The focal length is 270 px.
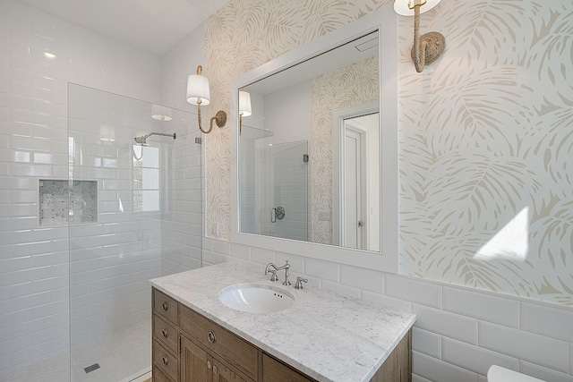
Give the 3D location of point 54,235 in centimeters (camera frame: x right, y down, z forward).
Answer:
(-191, 37, 219)

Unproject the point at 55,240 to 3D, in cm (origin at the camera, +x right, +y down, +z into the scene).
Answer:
(-191, 41, 220)

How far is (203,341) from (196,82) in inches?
63.8

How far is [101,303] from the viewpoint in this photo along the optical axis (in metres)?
2.13

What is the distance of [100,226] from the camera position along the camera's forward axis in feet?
6.90

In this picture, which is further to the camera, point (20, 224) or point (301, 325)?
point (20, 224)

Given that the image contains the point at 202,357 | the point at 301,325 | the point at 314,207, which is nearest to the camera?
the point at 301,325

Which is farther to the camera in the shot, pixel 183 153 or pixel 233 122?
pixel 183 153

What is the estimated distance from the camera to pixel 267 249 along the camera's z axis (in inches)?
65.4

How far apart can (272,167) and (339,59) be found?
722mm

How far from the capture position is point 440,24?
1.03m

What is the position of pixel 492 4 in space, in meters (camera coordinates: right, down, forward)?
(0.72, -0.65, 0.93)

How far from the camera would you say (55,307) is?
2.18 metres

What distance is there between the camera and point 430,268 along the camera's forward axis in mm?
1051

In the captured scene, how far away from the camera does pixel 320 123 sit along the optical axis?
143 cm

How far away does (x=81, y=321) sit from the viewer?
6.62ft

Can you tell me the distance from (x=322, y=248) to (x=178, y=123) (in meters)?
1.71

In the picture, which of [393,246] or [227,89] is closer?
[393,246]

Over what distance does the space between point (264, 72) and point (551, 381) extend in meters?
1.85

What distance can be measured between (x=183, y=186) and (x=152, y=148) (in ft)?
1.28

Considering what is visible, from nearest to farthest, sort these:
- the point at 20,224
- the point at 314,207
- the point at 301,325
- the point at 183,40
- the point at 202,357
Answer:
the point at 301,325 < the point at 202,357 < the point at 314,207 < the point at 20,224 < the point at 183,40

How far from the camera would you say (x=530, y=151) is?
0.86 meters

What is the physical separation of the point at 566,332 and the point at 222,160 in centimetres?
192
